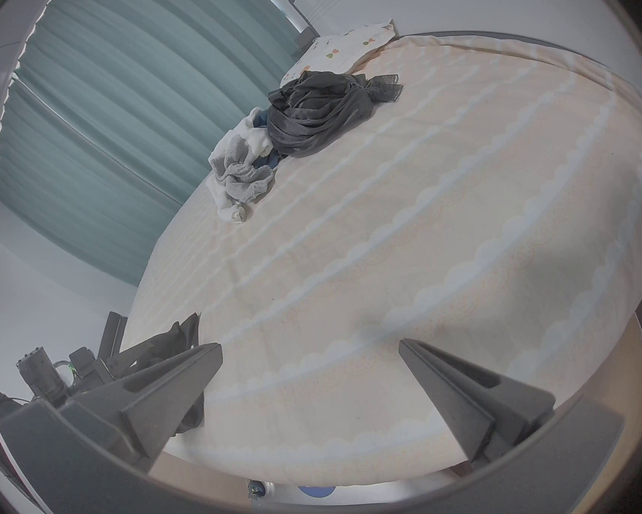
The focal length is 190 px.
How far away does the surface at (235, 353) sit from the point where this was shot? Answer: 225 millimeters
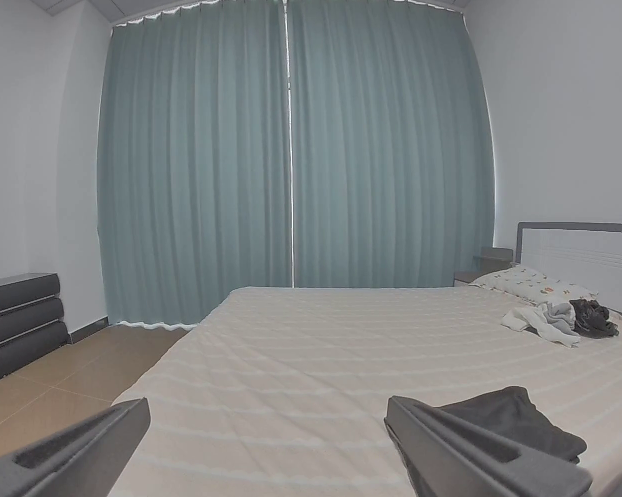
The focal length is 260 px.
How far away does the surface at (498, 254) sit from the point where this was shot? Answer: 1872 millimeters
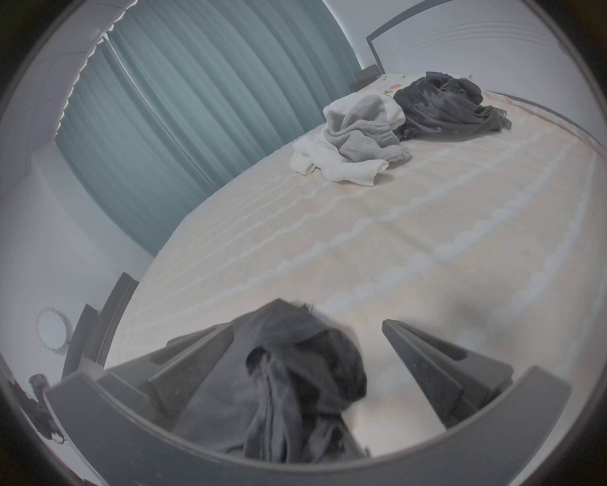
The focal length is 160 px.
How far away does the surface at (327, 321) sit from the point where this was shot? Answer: 139 millimeters
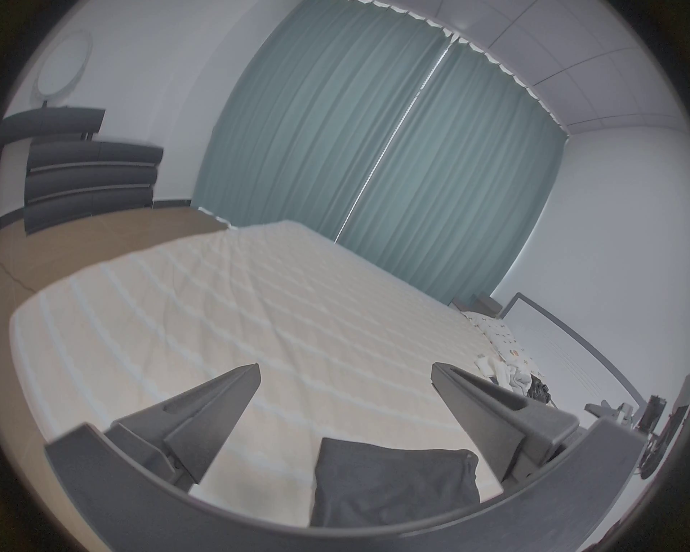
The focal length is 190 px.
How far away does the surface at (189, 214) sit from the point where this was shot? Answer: 1484 millimeters
